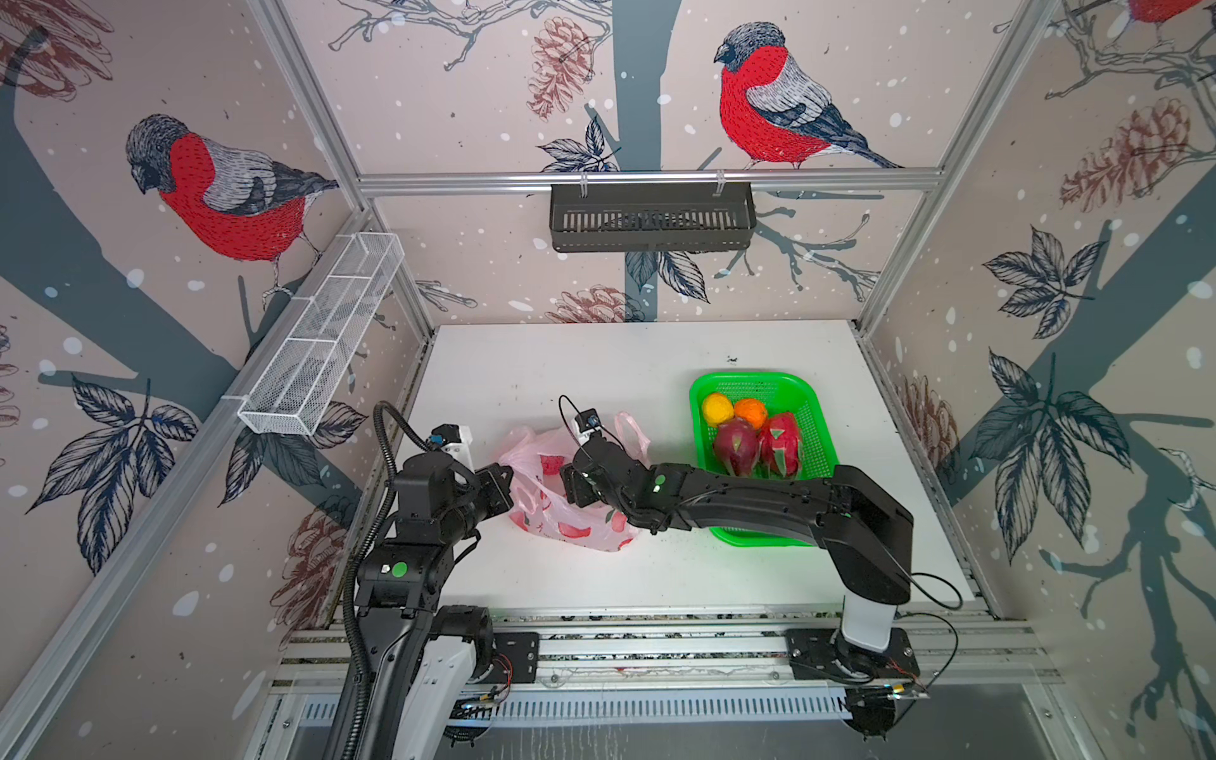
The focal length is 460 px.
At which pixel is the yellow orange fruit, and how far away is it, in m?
(717, 410), 0.990 m
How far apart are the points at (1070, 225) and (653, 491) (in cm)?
72.7
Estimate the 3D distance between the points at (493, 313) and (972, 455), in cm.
114.4
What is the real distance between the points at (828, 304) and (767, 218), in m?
0.34
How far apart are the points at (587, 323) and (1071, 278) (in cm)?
97.4
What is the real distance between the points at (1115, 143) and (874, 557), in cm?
66.2
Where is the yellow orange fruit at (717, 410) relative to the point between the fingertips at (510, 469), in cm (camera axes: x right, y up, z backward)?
38.7, 7.3, -24.3
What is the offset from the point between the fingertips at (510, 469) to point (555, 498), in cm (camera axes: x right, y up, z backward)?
7.2, -4.6, 0.0
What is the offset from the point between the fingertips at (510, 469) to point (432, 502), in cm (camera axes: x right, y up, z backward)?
-3.7, 1.1, 21.7
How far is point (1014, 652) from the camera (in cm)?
75.6
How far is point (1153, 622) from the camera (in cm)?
58.2
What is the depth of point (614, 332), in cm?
127.9
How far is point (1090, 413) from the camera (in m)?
0.65
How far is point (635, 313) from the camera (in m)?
1.27
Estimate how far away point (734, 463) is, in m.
0.91
